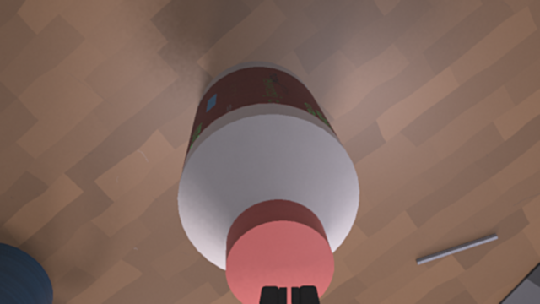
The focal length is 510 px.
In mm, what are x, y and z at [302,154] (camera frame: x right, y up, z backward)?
(10, -1, -161)

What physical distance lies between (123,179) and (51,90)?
5.8cm

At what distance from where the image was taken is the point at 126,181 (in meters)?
0.274

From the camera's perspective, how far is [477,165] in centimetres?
28.6

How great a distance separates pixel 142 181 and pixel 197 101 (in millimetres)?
54

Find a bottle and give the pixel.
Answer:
(266, 182)

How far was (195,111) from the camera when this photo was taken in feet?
0.864

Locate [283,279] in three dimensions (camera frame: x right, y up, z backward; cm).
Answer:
(0.4, -3.5, -14.1)

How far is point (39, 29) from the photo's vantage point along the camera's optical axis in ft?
0.800

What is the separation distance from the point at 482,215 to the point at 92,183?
8.76 inches

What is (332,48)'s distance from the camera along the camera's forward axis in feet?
0.843

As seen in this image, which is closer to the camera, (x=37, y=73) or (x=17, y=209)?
(x=37, y=73)

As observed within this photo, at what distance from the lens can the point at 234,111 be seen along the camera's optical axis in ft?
0.588

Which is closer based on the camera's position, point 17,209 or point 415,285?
point 17,209

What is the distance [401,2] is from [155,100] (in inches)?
5.23

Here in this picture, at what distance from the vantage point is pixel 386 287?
31.1 centimetres

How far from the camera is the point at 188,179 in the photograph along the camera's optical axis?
0.170 m
